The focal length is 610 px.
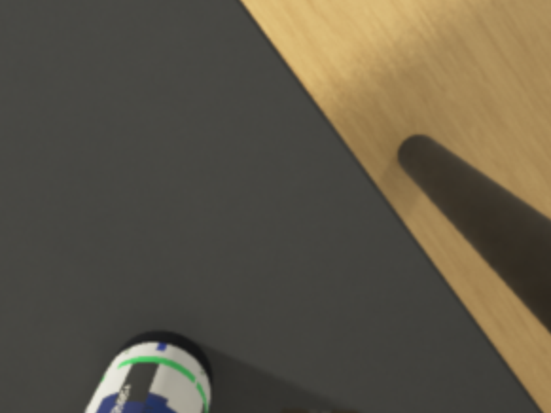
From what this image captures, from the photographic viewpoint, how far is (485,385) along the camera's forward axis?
361mm

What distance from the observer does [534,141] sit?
1.273 metres

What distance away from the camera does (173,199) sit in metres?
0.333

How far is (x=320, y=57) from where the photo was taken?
4.037 feet

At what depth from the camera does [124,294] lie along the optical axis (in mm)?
349

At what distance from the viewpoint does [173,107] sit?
31.9cm

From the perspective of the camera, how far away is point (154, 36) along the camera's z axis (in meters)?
0.309

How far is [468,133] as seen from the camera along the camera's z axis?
1.270 metres
